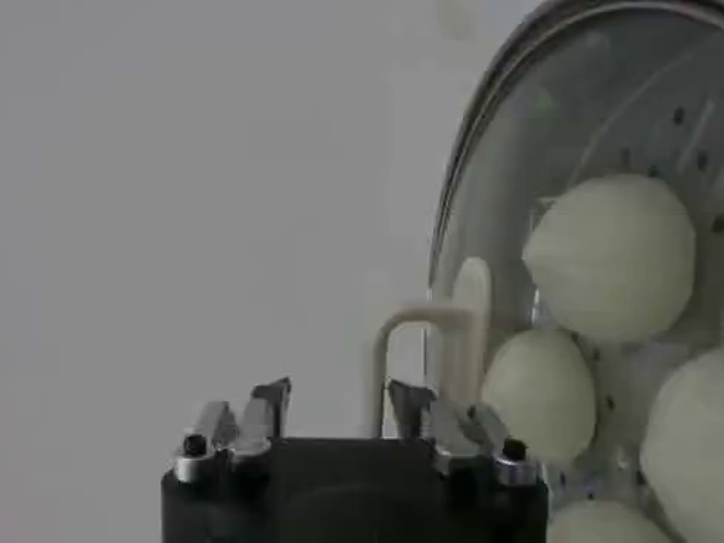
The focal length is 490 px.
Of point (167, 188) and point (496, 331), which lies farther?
point (167, 188)

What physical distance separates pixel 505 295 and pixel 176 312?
13.64 inches

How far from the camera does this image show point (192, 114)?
19.46 inches

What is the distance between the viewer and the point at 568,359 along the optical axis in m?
0.279

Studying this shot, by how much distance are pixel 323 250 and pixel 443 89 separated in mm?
211

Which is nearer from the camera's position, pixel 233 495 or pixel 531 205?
pixel 233 495

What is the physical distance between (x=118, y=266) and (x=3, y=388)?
178 mm

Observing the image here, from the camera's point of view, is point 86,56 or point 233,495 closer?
point 233,495

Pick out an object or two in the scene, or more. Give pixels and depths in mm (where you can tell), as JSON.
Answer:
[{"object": "pale handle", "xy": [425, 315]}, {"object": "steamed baozi", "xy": [608, 257], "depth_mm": 208}]

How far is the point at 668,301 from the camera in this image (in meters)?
0.210

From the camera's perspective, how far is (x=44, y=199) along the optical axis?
475 mm

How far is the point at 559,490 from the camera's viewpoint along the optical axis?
0.972 feet

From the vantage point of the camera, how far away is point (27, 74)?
1.521ft

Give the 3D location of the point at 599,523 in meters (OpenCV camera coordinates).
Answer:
(0.106, 0.113, 0.228)

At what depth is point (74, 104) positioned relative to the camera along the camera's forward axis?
47.4cm

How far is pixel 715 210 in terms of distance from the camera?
0.197 meters

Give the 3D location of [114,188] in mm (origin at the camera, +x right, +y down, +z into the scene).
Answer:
(-260, -87, 486)

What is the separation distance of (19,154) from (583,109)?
0.511 m
